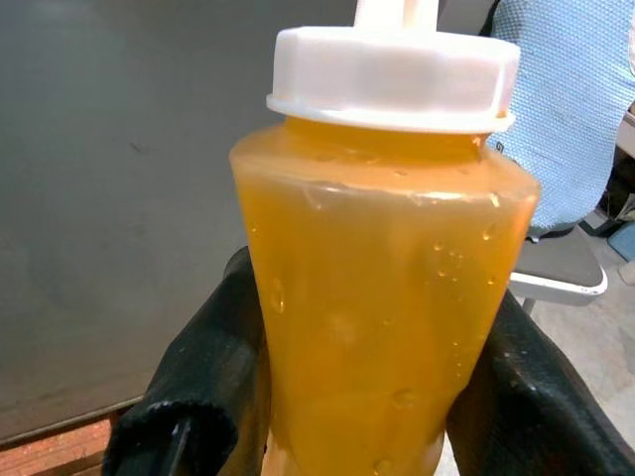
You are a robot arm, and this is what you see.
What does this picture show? A robot gripper with black fingers holds a white-capped squeeze bottle of orange liquid, with a chair in the background.
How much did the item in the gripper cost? Can't tell from the photo.
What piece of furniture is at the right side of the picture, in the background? A chair.
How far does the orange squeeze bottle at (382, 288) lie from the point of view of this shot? 55 millimeters, roughly.
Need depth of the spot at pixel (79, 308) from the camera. I'd estimate 344 millimeters.
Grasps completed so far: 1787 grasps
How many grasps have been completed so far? So far, 1787 grasps have been completed.
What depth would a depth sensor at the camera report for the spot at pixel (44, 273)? The spot at pixel (44, 273) sits about 296 millimeters away.
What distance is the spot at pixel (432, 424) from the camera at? That's 66 millimeters.
